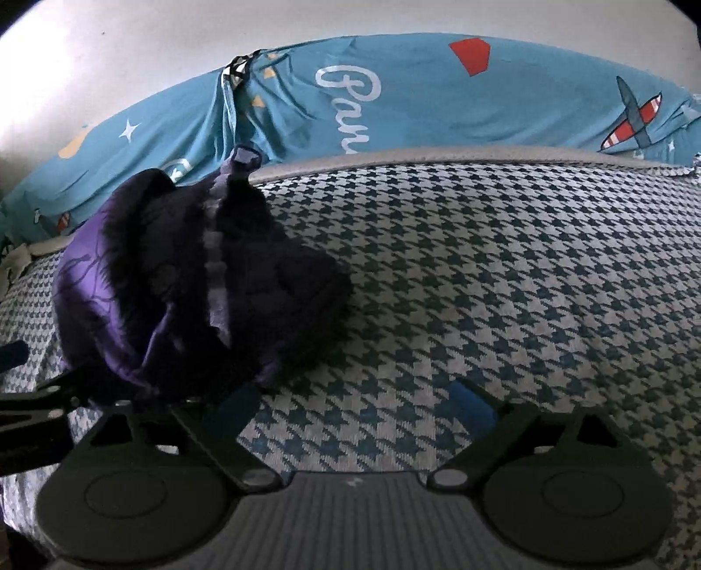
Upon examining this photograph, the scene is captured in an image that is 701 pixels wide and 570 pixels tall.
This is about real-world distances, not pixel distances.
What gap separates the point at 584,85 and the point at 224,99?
0.536m

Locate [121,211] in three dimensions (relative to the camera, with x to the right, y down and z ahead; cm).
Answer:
(-15.3, -6.1, 17.0)

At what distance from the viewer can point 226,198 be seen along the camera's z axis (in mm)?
198

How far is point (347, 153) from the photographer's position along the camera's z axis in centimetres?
41.5

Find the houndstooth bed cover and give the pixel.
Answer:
[482,262]

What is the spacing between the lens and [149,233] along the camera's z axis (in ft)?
0.584

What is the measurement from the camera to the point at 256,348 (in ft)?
0.614

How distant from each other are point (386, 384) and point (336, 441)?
0.172ft

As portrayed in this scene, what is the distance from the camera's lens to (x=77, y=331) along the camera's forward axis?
0.508 ft

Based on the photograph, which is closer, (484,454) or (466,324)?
(484,454)

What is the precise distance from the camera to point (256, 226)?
0.216 m

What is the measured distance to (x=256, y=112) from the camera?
378 millimetres

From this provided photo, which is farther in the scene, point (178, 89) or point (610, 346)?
point (178, 89)

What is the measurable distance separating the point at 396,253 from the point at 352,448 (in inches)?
6.85

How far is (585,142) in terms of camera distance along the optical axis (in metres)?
0.362

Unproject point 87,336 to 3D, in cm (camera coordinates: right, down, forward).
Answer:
(-17.0, 2.1, 15.7)

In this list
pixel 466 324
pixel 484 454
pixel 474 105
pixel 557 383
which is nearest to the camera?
pixel 484 454

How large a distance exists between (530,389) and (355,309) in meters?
0.148
